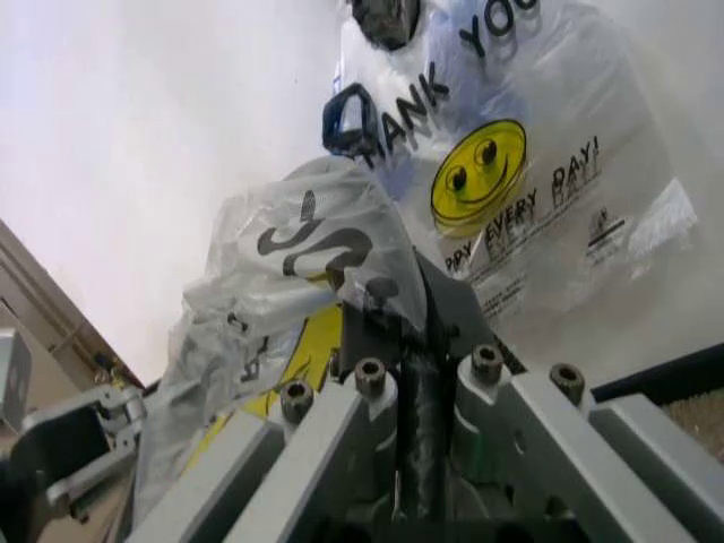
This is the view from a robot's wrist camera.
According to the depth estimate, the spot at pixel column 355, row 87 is 40.3 cm from the camera.
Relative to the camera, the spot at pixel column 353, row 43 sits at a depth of 39.5 cm.
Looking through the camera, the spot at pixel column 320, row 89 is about 44.8 cm away.
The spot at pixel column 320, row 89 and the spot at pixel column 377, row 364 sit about 40.5 cm from each other.
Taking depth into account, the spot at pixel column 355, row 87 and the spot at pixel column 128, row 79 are 34.4 cm apart.
